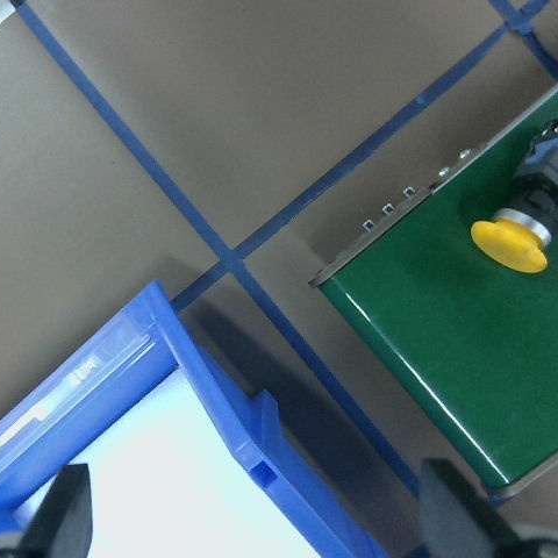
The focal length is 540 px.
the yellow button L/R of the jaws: right
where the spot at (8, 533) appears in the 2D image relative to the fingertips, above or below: below
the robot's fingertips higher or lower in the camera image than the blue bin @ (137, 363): lower
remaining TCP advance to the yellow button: 0.146 metres
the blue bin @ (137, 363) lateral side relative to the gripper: left
